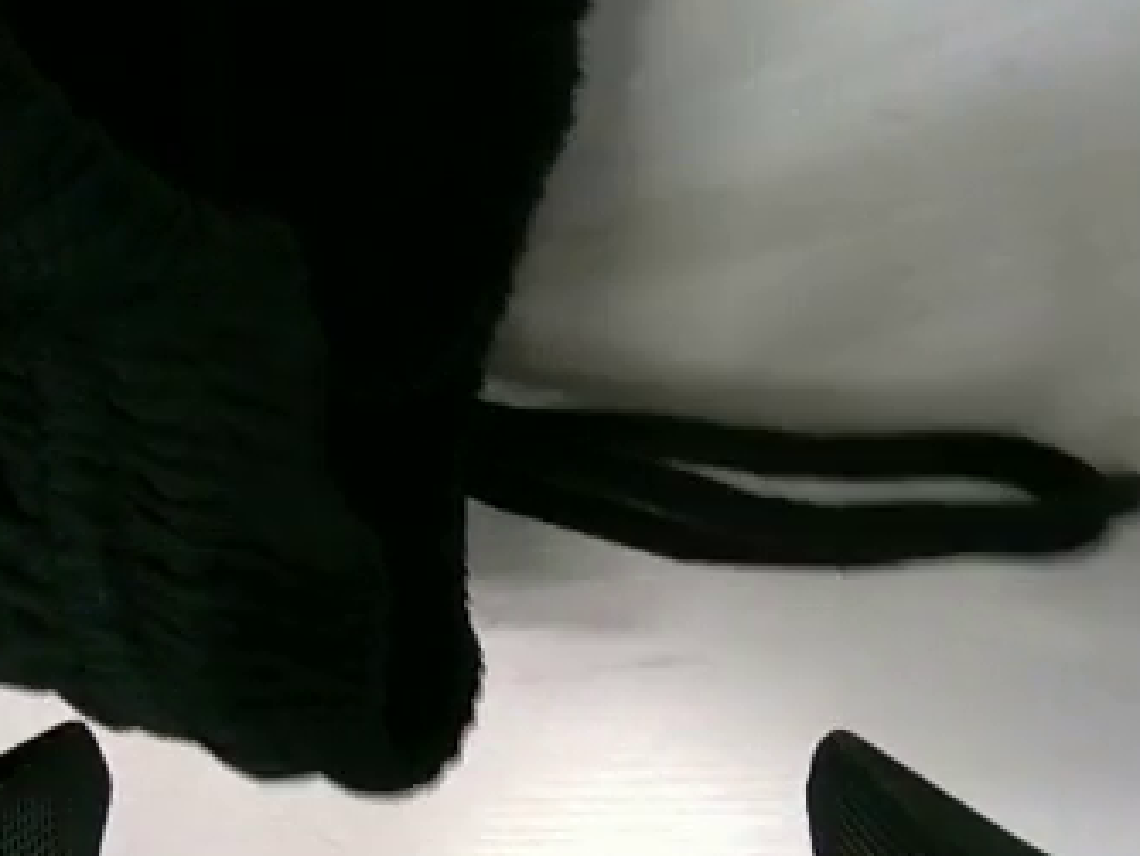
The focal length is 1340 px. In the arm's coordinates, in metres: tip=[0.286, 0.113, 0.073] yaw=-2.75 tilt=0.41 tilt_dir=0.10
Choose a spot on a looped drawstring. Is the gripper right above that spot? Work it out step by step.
Looped drawstring: at (814, 485)
Going straight down, the gripper lands at: (613, 473)
Offset right in the picture ≈ 0.026 m
Offset up in the picture ≈ 0.001 m
Picture right, in the arm's axes = (cos(yaw), sin(yaw)) = (cos(-2.75), sin(-2.75)) = (-0.924, -0.382)
Picture up, in the arm's axes = (-sin(yaw), cos(yaw)) = (0.382, -0.924)
Move = offset right × picture right + offset up × picture up = 0.026 × (-0.924, -0.382) + 0.001 × (0.382, -0.924) = (-0.024, -0.011) m
Target = tip + move = (0.286, 0.113) + (-0.024, -0.011) = (0.262, 0.102) m
Length of the move = √((-0.024)² + (-0.011)²) = 0.026 m
Lined up (within 0.02 m)? 0.026 ≥ 0.02, so no
